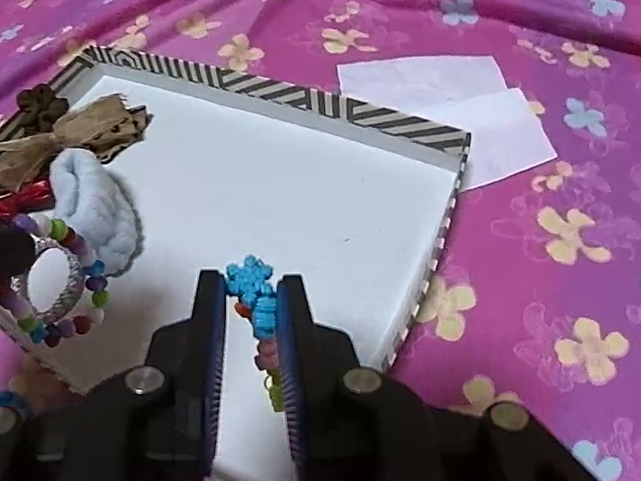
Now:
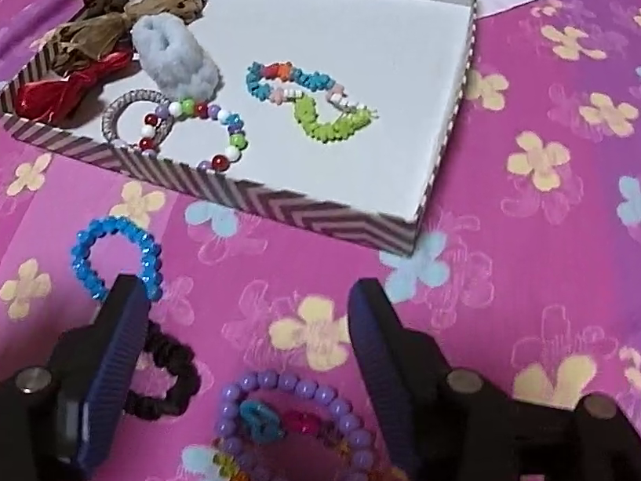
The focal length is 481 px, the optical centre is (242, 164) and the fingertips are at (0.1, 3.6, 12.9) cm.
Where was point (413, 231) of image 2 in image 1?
out of view
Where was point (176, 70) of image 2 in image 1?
[81, 240]
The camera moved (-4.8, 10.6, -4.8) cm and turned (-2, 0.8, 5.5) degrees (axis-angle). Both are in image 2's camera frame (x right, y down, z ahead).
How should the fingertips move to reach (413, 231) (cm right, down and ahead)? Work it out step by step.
In image 1: out of view, so can't triangulate
Estimated depth ~ 20.5 cm
Right of the camera ~ 7.7 cm
Down from the camera ~ 3.0 cm
From the fingertips = (right, down, depth) - fingertips = (7.7, 3.0, 20.5) - (0.1, 3.6, 12.9) = (7.6, -0.6, 7.6) cm
Between the fingers? no
